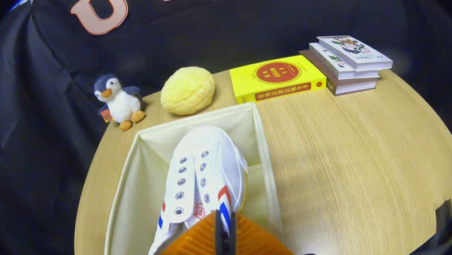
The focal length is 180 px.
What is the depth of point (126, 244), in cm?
16.9
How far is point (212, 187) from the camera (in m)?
0.15
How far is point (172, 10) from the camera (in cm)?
50.4
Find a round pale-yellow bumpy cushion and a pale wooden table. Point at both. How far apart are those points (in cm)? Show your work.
Round pale-yellow bumpy cushion: at (187, 90), depth ≈ 45.9 cm
Pale wooden table: at (364, 165), depth ≈ 27.6 cm
Gap across the image ≈ 41.9 cm
Depth gap = 45.9 - 27.6 = 18.3 cm
Distance = sqrt(gap across the image^2 + depth gap^2) = sqrt(41.9^2 + 18.3^2) = 45.7 cm
